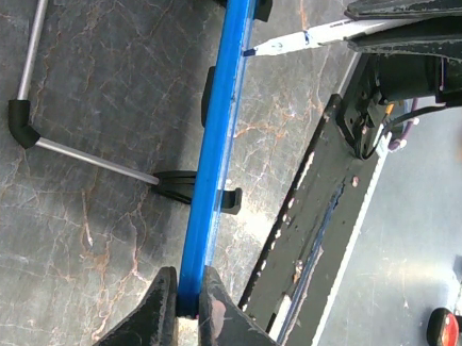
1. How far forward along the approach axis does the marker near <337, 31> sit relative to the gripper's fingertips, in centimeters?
14
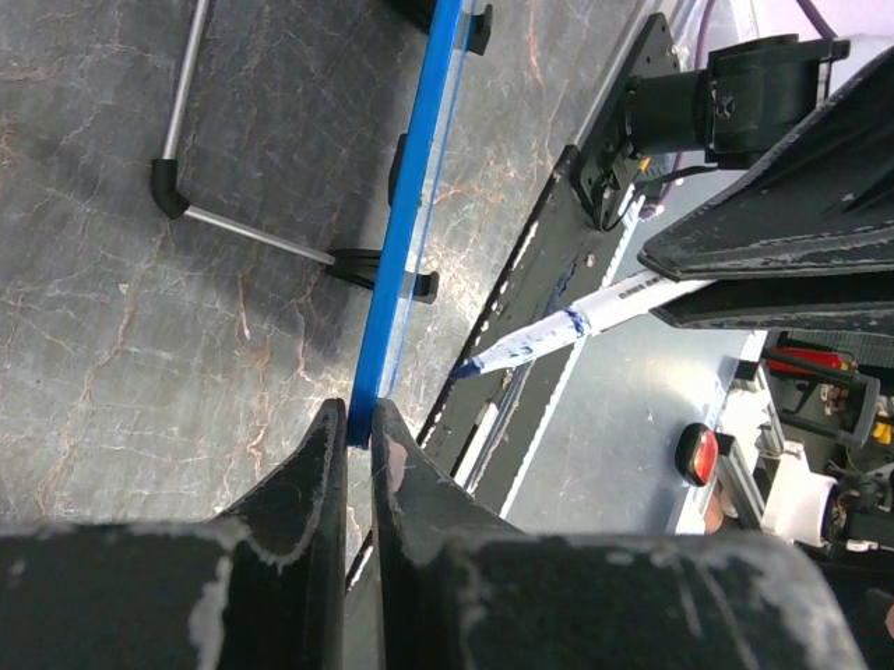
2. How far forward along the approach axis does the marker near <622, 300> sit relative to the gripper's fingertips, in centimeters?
2
